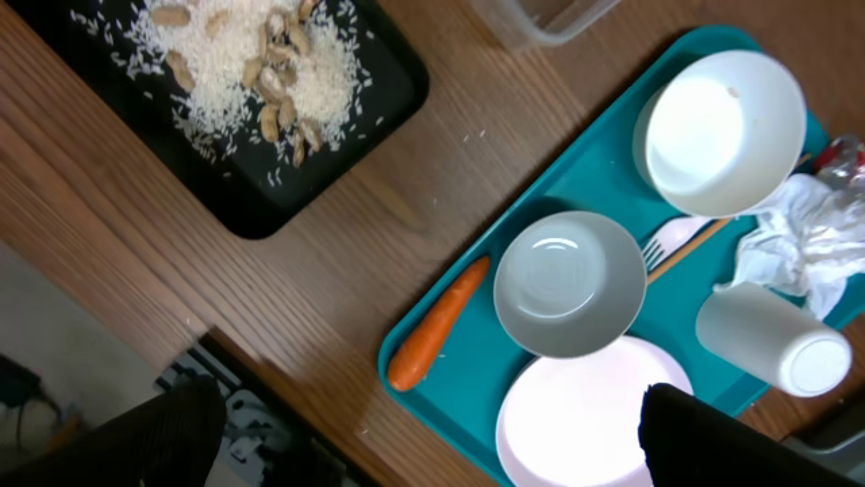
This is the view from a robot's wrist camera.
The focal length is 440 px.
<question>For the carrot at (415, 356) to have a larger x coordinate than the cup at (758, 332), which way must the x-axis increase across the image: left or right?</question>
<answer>left</answer>
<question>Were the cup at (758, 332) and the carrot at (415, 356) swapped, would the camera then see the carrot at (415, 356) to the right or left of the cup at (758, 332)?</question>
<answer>right</answer>
